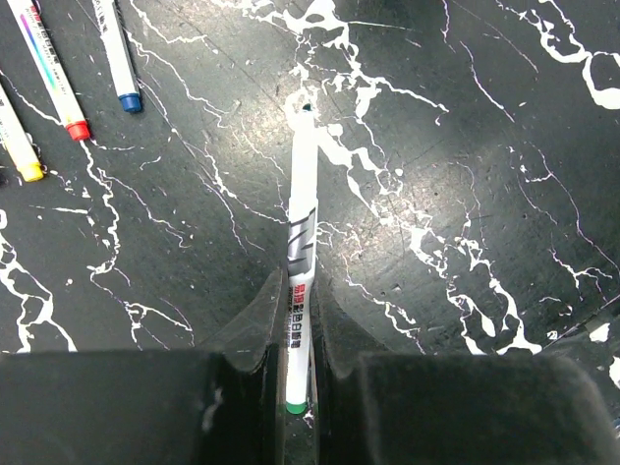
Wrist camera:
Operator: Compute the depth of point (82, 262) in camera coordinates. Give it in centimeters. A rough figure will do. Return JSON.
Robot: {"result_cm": 22}
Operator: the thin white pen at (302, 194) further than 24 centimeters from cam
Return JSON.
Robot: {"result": false}
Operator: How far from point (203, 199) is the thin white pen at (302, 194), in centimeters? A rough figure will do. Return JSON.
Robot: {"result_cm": 11}
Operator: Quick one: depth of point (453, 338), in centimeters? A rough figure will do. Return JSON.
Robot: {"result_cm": 24}
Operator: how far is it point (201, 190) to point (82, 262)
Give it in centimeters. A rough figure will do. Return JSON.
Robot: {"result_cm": 8}
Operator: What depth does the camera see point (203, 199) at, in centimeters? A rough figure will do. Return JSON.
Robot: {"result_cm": 22}
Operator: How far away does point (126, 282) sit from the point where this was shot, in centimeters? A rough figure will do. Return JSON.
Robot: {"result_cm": 22}
